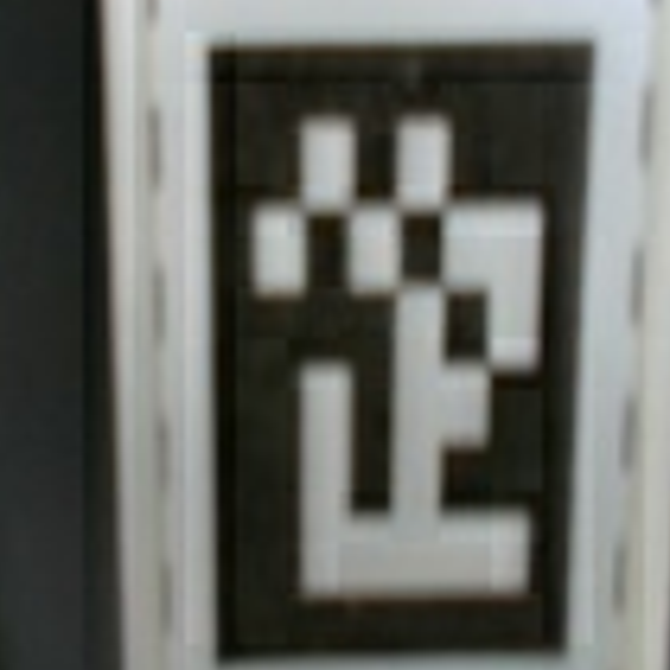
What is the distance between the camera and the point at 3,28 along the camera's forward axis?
91 mm

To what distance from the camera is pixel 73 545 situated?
0.102m

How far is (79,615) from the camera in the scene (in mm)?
104

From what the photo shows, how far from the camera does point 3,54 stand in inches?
3.61

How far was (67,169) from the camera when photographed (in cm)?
9.4
